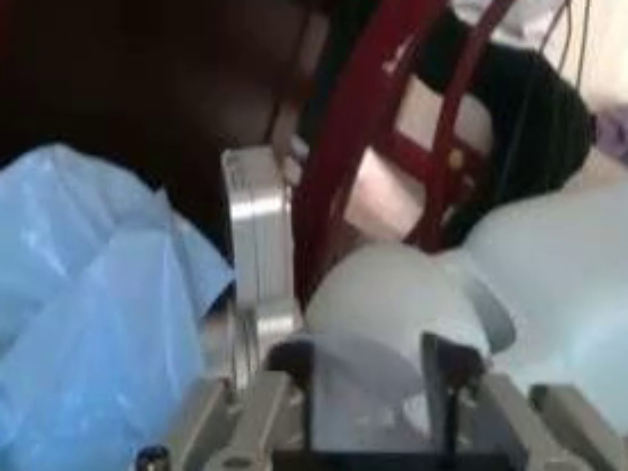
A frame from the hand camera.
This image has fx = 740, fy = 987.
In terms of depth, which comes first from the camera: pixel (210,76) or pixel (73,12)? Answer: Pixel (73,12).
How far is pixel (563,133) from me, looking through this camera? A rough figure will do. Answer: Roughly 1.7m.
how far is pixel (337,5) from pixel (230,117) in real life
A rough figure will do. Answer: Roughly 0.6m.
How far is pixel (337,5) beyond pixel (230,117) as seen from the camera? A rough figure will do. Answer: Roughly 0.5m.
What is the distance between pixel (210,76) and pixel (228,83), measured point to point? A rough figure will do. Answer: Roughly 0.1m.
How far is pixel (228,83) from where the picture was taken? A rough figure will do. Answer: Roughly 1.3m.
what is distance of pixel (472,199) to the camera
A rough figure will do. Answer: Roughly 1.9m.
